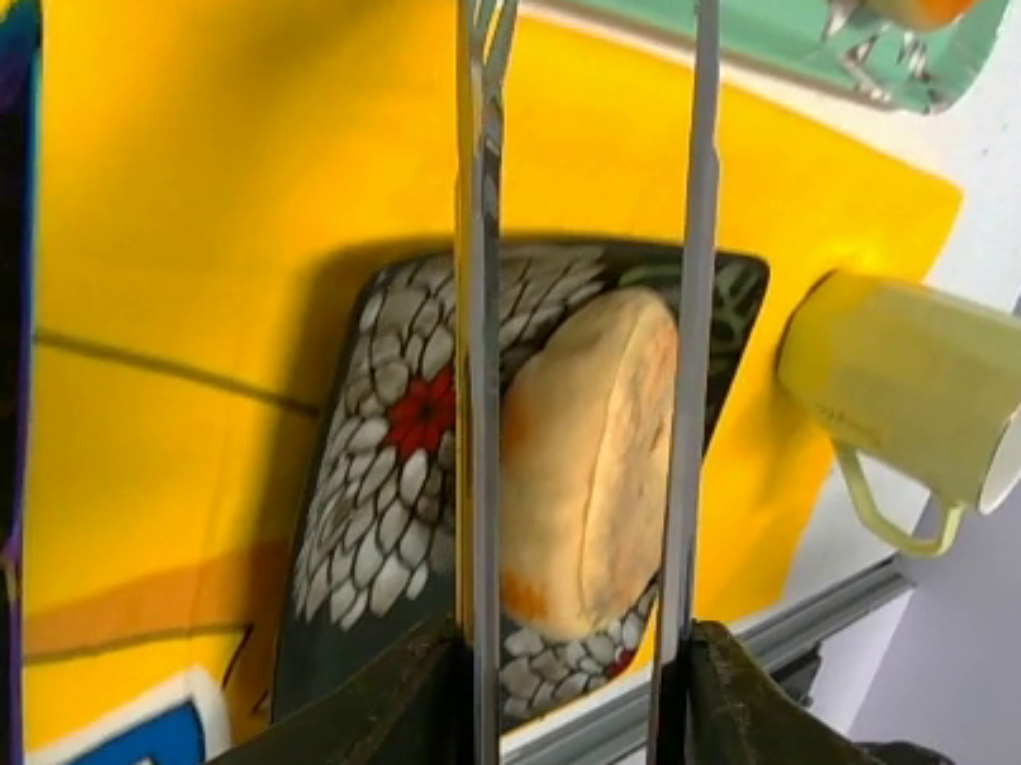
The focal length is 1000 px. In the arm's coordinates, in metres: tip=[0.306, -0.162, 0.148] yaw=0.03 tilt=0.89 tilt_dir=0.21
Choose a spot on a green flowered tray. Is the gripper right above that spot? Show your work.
Green flowered tray: at (799, 24)
Where the gripper would land: (117, 344)
Error right in the picture ≈ 0.259 m
Error up in the picture ≈ 0.008 m
Picture right, in the arm's axes = (cos(yaw), sin(yaw)) = (cos(0.03), sin(0.03)) = (1.000, 0.030)
Picture up, in the arm's axes = (-sin(yaw), cos(yaw)) = (-0.030, 1.000)
Move = error right × picture right + error up × picture up = 0.259 × (1.000, 0.030) + 0.008 × (-0.030, 1.000) = (0.259, 0.016) m
Goal = tip + move = (0.306, -0.162) + (0.259, 0.016) = (0.565, -0.146) m
Length of the move = √(0.259² + 0.016²) = 0.259 m
Lined up (within 0.02 m)? 0.259 ≥ 0.02, so no
